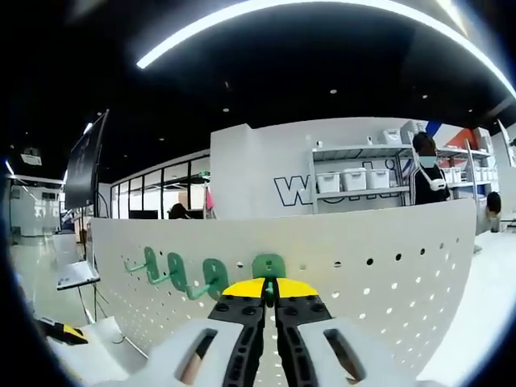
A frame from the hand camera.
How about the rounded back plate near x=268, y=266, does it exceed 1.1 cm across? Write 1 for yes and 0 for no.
1
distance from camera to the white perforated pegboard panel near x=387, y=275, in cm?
approximately 9.9 cm
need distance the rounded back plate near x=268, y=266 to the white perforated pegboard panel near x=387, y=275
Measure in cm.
approximately 9.6 cm
